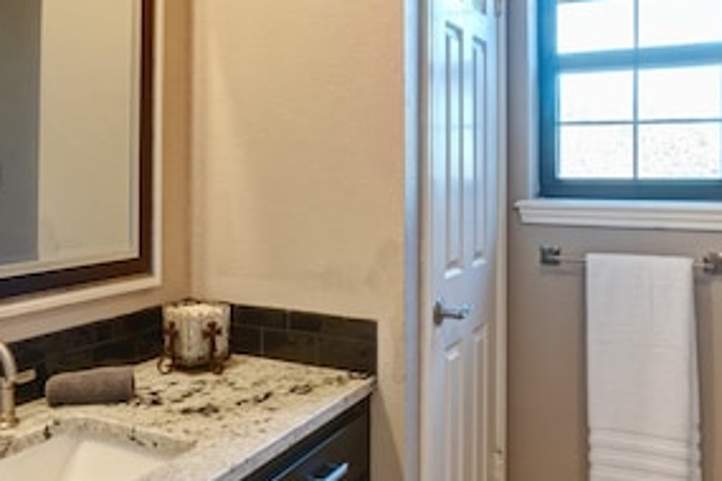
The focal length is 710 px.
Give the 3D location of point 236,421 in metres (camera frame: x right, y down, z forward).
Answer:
(-0.24, 0.34, 1.36)

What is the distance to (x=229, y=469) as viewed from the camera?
116 centimetres

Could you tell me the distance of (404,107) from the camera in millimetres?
1613

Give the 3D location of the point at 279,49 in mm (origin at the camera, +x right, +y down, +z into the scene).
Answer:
(-211, -484, 1733)

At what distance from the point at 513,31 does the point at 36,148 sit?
1625 mm

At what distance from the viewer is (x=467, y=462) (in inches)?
85.6

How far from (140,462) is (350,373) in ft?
1.85

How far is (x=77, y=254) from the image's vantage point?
1.56m

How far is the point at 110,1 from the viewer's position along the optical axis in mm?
1603

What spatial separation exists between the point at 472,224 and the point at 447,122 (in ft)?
1.24

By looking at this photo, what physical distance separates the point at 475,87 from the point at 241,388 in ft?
3.68

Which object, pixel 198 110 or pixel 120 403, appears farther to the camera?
pixel 198 110

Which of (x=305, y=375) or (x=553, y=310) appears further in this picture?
(x=553, y=310)

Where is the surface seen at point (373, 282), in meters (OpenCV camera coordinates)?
(0.02, 0.09, 1.68)

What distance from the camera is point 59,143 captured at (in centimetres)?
152

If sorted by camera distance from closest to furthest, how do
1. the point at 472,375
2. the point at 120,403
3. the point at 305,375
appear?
the point at 120,403 → the point at 305,375 → the point at 472,375

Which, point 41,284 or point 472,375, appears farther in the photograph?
point 472,375

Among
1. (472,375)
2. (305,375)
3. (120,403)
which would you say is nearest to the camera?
(120,403)

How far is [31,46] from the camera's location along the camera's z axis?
1439 mm

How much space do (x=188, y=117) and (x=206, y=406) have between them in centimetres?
81

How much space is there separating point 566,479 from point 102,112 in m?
1.88

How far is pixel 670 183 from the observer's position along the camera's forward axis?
92.2 inches

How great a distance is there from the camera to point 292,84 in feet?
5.66
